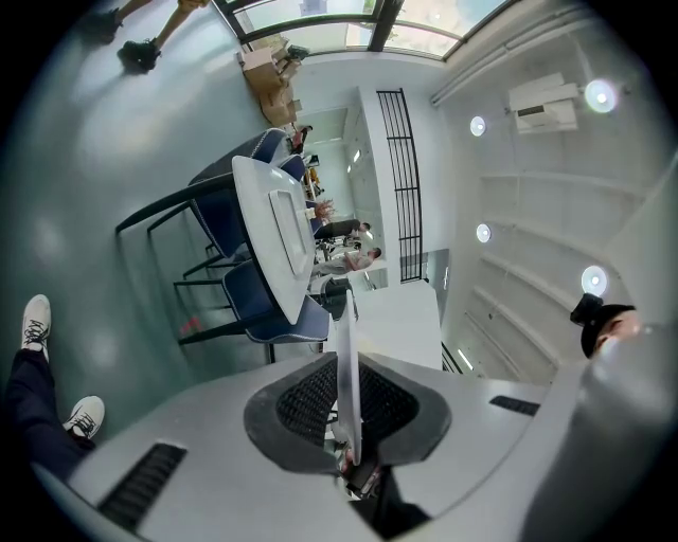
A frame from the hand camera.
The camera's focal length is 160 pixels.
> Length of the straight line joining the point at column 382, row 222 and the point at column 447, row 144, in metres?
About 3.05 metres
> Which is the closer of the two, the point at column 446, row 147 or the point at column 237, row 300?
The point at column 237, row 300
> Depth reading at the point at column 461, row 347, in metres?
About 5.24 metres
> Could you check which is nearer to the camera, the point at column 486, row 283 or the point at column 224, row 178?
The point at column 224, row 178
